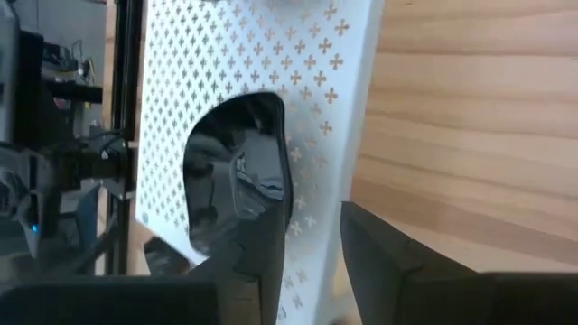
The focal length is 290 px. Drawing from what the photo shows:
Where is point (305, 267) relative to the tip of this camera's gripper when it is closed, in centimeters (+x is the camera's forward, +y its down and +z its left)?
(4.6, 3.6, 0.0)

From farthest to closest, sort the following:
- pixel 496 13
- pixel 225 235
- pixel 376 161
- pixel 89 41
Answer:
pixel 89 41 → pixel 376 161 → pixel 496 13 → pixel 225 235

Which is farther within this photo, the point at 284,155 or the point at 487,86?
the point at 487,86

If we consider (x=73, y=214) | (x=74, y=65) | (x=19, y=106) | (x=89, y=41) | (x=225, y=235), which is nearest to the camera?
(x=225, y=235)

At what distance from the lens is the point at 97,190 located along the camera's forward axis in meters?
0.730

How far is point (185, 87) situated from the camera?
220 mm

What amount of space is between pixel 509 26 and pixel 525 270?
170 mm

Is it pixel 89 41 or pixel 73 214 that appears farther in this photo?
pixel 89 41

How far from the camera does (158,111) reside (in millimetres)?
248

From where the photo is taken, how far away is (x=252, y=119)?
149mm

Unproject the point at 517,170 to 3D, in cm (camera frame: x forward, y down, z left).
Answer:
(20.3, 0.4, -16.1)

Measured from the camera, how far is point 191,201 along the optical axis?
18.1cm

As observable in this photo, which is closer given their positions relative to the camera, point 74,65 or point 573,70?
point 573,70

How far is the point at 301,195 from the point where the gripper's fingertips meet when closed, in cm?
4.6

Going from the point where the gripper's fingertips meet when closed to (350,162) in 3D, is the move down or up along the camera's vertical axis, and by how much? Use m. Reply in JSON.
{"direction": "up", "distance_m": 0.020}

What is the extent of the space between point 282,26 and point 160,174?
16.2cm

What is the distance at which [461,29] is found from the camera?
0.221 meters

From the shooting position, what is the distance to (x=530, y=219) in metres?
0.200

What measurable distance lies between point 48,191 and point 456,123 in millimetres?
624

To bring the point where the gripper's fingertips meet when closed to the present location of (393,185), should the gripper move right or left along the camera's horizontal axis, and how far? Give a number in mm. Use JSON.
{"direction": "right", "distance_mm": 84}

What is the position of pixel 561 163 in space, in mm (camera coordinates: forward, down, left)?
(189, -1, -179)

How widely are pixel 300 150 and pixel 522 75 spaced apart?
6.70 inches

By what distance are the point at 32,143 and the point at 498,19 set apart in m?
0.991

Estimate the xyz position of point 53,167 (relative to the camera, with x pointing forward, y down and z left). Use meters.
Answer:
(0.500, 0.005, 0.400)

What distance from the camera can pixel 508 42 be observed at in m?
0.203

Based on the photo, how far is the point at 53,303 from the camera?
35 millimetres

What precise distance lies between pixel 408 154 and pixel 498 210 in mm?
75
